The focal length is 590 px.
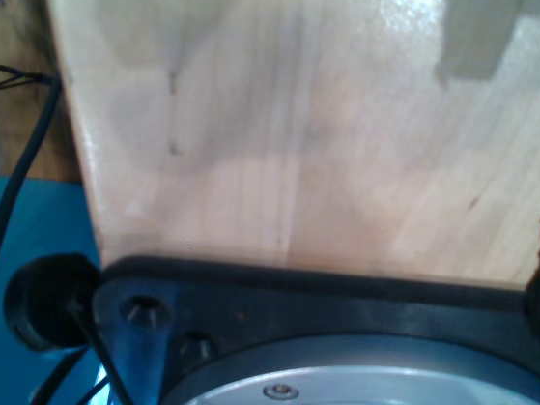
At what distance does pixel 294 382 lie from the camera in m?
0.137

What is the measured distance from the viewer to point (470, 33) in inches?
3.66

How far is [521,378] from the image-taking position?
0.139 metres

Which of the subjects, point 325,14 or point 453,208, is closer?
point 325,14

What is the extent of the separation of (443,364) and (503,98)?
2.44 inches

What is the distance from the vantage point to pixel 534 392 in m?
0.139

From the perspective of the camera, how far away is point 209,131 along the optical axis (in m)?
0.108

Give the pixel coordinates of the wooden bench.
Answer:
[315,125]

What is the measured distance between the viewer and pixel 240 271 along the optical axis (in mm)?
133

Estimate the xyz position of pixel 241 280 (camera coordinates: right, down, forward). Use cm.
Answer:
(-0.7, 1.8, 13.2)

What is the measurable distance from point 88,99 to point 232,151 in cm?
2.7

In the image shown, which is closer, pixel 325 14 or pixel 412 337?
pixel 325 14

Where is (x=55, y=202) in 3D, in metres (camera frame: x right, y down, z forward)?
(-0.417, 0.000, 1.137)

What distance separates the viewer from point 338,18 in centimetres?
9.2

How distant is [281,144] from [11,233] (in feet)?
3.631

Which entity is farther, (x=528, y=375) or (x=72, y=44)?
(x=528, y=375)

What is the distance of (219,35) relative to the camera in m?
0.094
